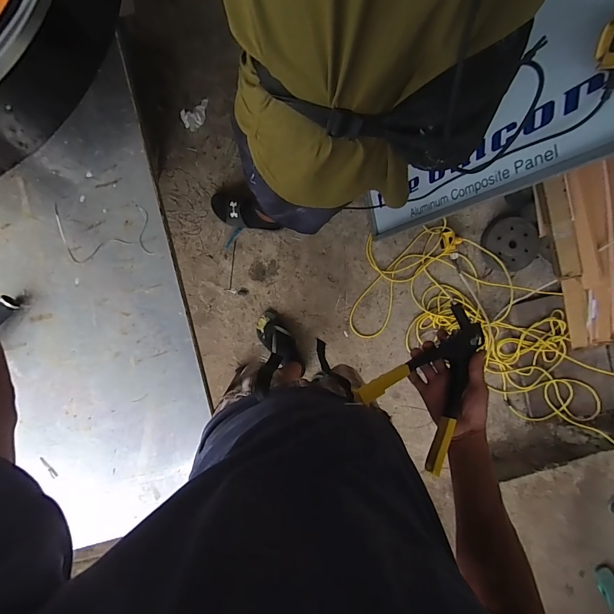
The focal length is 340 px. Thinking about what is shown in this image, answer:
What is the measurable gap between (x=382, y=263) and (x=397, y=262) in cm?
6.2

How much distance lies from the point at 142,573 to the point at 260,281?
3.881 ft

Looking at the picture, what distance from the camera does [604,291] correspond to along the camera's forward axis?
3.491 ft

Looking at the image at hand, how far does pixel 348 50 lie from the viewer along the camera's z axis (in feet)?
0.944

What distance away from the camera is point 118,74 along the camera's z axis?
1.882 feet

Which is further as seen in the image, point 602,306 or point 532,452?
point 532,452

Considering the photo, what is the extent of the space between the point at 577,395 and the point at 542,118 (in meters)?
1.220

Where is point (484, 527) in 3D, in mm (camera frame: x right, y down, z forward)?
(226, 279, 434)

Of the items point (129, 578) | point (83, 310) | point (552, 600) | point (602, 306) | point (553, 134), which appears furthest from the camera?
point (552, 600)

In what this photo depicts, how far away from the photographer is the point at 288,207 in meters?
0.633

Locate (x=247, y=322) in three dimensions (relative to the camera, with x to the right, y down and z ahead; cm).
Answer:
(-23.6, 6.0, 136.2)

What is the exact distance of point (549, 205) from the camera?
38.76 inches

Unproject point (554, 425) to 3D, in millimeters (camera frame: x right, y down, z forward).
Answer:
(1061, 510, 1466)

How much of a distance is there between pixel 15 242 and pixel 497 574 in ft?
2.774

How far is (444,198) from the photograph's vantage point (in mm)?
1015

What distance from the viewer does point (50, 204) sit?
578 mm

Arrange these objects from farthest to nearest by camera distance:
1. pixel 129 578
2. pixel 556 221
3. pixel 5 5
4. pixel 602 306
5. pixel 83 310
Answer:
pixel 602 306
pixel 556 221
pixel 83 310
pixel 5 5
pixel 129 578

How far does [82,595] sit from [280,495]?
0.145m

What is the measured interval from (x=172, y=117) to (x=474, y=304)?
1.386 meters

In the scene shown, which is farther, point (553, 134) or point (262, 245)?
point (262, 245)

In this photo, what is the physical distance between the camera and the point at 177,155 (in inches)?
51.44

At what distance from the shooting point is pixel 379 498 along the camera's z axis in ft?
1.017

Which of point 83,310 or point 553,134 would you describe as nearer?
point 83,310
